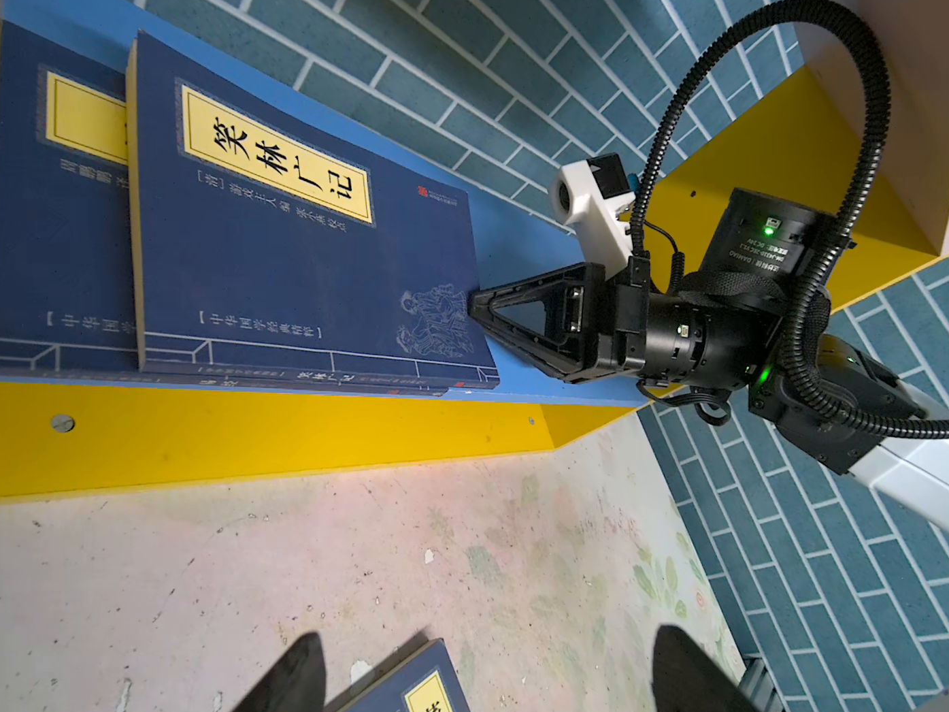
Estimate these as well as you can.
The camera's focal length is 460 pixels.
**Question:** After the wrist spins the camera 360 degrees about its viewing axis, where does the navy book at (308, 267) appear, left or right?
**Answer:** Left

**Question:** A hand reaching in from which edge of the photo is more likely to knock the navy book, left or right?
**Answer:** Left

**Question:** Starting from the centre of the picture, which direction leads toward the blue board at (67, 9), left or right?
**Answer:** Left

